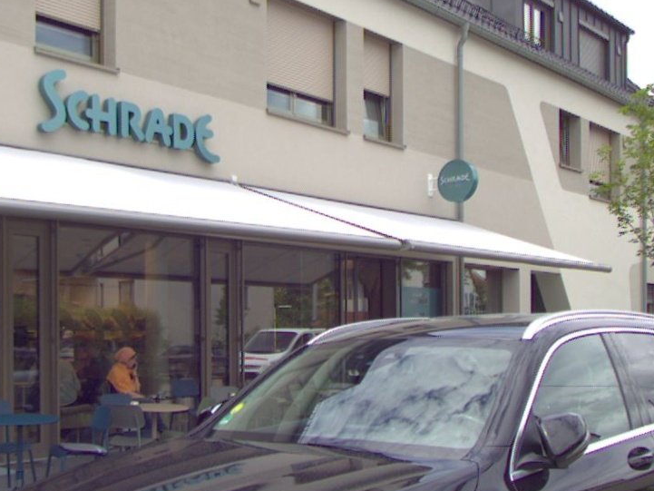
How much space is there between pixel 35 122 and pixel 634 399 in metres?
7.78

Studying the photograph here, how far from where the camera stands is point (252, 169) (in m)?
12.6

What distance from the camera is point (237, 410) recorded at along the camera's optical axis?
4.05 meters

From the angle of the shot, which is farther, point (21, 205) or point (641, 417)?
point (21, 205)

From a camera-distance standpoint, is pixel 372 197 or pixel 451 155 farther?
pixel 451 155

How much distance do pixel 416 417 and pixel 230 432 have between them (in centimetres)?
108

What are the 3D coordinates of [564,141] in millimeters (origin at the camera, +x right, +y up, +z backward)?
(5378, 2242, -21676)

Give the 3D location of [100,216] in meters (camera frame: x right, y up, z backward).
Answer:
(-1.77, 0.22, -6.92)

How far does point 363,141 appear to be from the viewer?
14798mm

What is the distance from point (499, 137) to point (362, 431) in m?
14.2

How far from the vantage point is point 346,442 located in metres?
4.80

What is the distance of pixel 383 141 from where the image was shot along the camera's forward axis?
15.2 meters

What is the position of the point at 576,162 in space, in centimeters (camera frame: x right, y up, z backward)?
(564, 179, -2163)

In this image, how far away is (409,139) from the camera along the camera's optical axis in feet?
51.9

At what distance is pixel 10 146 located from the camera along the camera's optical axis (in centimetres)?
893

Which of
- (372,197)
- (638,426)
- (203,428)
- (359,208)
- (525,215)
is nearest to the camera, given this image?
(638,426)

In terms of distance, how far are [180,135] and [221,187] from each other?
3.98 ft

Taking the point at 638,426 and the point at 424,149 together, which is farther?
the point at 424,149

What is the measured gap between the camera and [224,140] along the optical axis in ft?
40.0

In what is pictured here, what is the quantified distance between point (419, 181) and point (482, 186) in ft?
7.27

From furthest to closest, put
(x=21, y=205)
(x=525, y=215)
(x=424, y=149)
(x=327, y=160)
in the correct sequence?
(x=525, y=215) → (x=424, y=149) → (x=327, y=160) → (x=21, y=205)

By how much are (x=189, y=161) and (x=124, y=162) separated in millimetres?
1226

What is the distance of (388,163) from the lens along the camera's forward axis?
50.2 feet
